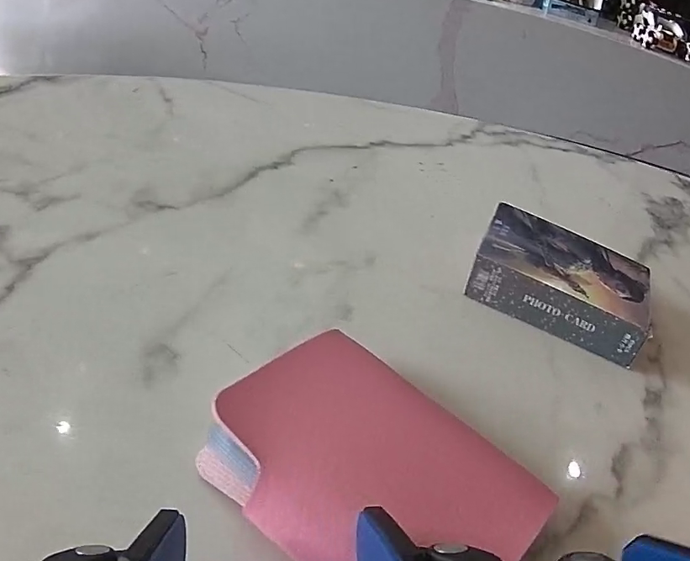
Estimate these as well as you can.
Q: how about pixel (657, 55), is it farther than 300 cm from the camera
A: No
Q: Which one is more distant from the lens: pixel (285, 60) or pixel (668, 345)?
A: pixel (285, 60)
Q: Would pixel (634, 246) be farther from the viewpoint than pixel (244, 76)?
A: No
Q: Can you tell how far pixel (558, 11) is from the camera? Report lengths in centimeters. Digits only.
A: 139
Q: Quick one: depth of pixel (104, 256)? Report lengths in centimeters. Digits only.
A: 27
